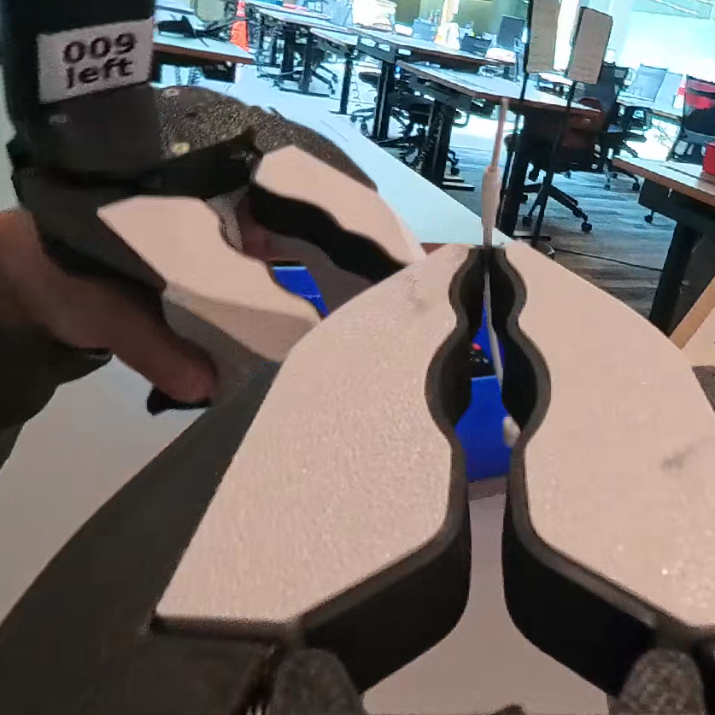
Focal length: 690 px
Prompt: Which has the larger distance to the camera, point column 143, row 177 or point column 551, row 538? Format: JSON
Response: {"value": "point column 143, row 177"}

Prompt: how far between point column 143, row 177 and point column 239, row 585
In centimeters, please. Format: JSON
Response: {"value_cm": 18.1}

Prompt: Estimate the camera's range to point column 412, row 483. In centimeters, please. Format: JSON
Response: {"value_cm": 7.9}

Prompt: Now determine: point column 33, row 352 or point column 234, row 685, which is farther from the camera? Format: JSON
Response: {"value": "point column 33, row 352"}

